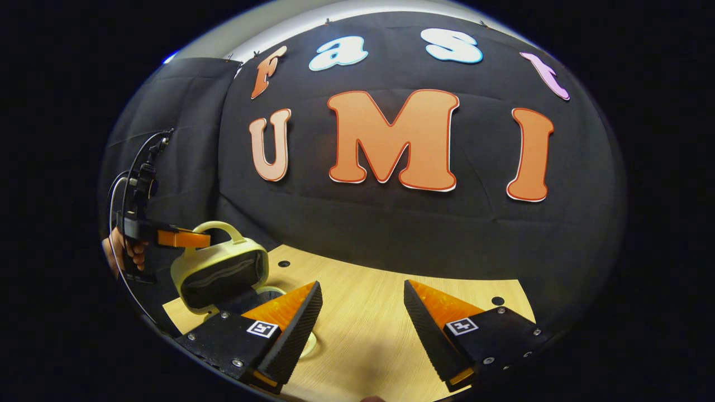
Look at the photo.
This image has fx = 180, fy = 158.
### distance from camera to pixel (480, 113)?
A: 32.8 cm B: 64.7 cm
A: 32.8 cm

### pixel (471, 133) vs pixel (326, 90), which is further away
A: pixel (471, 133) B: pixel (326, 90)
B: pixel (326, 90)

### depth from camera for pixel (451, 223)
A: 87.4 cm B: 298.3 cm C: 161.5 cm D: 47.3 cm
D: 47.3 cm

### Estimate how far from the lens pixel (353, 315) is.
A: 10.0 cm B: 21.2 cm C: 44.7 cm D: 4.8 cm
C: 44.7 cm

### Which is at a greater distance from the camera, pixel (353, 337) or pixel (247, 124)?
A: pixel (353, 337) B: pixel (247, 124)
B: pixel (247, 124)

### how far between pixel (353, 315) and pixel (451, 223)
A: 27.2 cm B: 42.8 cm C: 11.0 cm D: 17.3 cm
B: 42.8 cm

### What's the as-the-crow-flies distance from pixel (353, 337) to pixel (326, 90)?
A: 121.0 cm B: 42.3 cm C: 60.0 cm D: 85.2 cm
D: 85.2 cm

